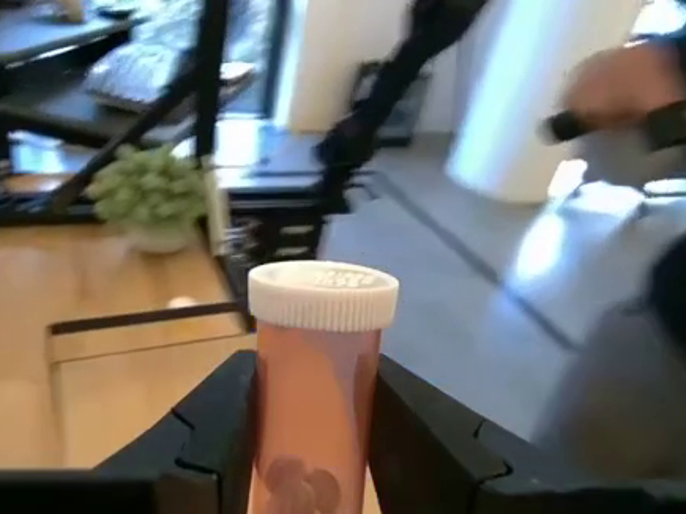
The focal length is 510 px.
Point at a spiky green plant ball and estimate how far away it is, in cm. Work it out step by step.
Pixel: (145, 189)
Edge pixels: (89, 186), (204, 186)
Apparent size = 204 - 89 = 115 px
Physical size: about 15.5 cm
Distance = focal length * physical size / apparent size = 510 * 15.5 / 115 = 68.7 cm
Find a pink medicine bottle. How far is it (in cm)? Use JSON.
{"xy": [320, 301], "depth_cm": 9.1}
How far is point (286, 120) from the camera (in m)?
3.042
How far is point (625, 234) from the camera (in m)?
2.878
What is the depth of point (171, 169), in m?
0.684
